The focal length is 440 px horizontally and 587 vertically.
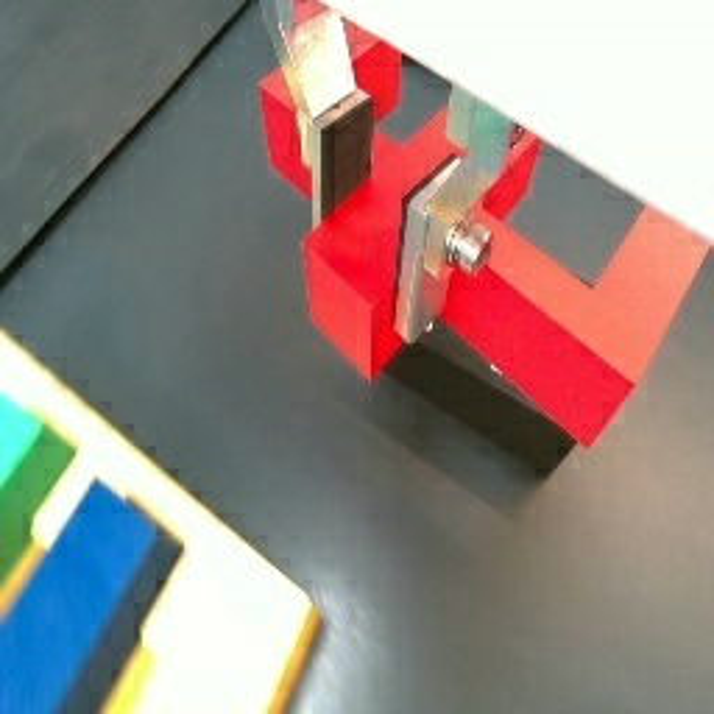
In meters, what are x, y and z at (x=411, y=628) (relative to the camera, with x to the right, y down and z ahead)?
(0.034, 0.108, 0.234)

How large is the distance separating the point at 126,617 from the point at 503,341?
0.170 meters

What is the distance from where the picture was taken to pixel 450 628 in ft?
0.764

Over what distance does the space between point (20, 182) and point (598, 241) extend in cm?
44.2

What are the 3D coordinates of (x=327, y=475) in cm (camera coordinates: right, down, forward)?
(-1.3, 5.3, 26.8)

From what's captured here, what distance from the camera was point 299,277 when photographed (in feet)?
1.066

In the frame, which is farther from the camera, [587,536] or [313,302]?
[587,536]

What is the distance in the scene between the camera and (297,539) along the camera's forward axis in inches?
10.00

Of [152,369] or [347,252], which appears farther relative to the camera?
[152,369]

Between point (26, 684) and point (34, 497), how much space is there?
70 mm

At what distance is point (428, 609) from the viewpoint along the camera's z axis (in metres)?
0.237

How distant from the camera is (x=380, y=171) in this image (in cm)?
16.7

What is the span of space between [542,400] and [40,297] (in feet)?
1.159

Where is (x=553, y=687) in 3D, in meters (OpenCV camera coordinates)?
(0.105, 0.125, 0.220)

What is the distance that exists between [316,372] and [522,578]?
0.509 feet

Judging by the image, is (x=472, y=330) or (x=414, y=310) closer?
(x=414, y=310)

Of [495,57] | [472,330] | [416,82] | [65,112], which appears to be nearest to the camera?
[495,57]

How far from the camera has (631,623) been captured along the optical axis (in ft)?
0.753

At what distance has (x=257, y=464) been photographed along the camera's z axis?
272 mm

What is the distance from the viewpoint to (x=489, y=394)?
0.782 feet

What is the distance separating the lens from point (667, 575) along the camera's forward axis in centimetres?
23.7

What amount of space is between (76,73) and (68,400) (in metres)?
0.240

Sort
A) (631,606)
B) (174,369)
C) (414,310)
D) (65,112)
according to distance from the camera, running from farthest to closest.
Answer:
(65,112)
(174,369)
(631,606)
(414,310)
